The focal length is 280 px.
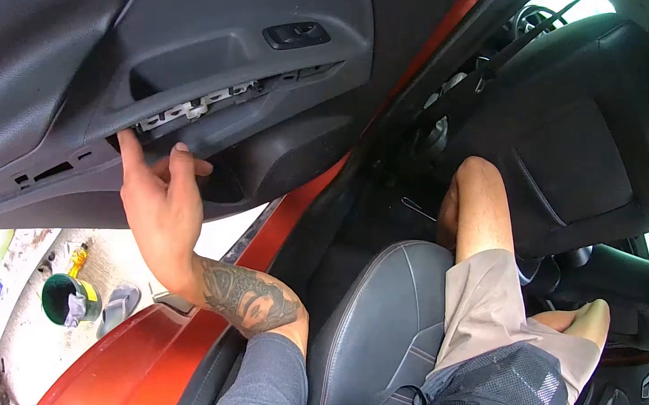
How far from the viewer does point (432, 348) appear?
393 millimetres

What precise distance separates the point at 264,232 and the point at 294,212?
0.289ft

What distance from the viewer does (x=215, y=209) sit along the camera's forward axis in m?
0.464

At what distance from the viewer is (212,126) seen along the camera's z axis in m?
0.251

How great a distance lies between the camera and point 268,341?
28.5 centimetres

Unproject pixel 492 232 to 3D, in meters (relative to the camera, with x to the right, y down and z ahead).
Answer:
(0.289, 0.043, 0.406)

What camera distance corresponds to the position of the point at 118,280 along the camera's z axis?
2.491ft

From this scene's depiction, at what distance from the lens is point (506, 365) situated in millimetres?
272

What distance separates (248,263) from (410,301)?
35.3cm

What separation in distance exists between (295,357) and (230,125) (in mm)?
265

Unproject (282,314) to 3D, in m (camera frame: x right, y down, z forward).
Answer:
(-0.050, 0.138, 0.315)

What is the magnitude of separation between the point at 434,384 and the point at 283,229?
1.535 ft

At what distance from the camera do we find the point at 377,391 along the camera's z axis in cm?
33.4

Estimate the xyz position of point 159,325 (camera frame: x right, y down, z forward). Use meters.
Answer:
(-0.248, 0.182, 0.328)

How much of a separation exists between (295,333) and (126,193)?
0.265m

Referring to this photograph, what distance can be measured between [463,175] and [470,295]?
0.769ft

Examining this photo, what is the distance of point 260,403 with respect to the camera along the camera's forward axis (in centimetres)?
19.7

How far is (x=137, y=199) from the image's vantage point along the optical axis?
6.76 inches
